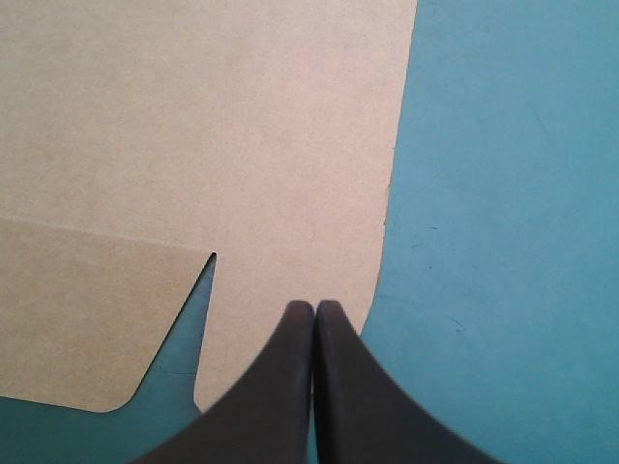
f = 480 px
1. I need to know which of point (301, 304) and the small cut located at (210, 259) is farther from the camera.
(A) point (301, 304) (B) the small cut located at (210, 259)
(B)
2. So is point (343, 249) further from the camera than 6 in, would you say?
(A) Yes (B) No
(A)
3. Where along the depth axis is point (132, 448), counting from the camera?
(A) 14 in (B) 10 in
(B)
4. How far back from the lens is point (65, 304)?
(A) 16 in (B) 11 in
(B)
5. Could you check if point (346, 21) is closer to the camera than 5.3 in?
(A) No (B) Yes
(A)
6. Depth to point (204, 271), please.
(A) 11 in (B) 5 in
(A)
